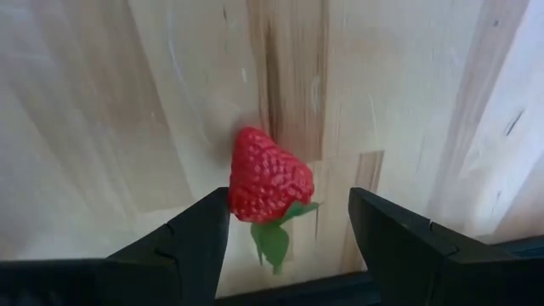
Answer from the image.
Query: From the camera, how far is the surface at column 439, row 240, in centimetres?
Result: Maybe 6.7 cm.
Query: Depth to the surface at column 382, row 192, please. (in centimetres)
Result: The surface at column 382, row 192 sits about 14.9 cm away.
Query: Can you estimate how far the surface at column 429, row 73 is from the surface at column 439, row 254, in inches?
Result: Looks like 3.2 in.
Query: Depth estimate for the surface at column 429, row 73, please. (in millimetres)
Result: It's about 113 mm away.
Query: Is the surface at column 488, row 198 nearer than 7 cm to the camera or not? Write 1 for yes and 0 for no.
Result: 0
